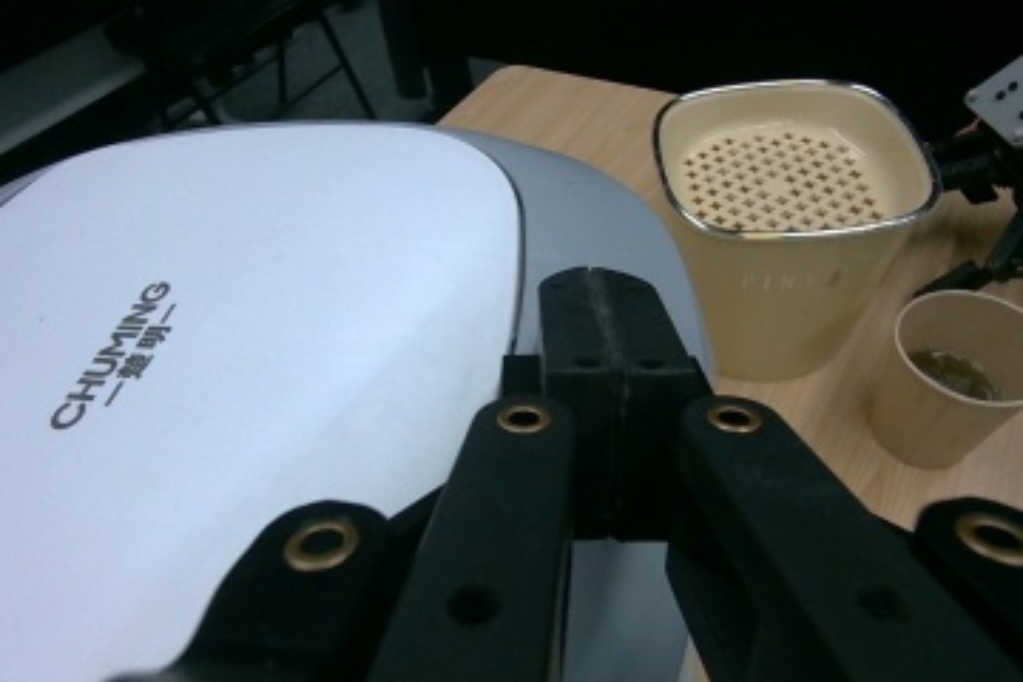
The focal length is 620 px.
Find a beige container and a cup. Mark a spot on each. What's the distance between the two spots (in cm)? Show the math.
Beige container: pixel (797, 171), depth ≈ 36.5 cm
Cup: pixel (973, 365), depth ≈ 34.4 cm
Offset across the image ≈ 14.6 cm
Depth offset = 36.5 - 34.4 = 2.1 cm
Straight-line distance = √(offset across the image² + depth offset²) = √(14.6² + 2.1²) = 14.8 cm
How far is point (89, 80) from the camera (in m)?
1.598
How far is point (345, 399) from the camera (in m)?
0.117
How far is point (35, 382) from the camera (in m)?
0.125
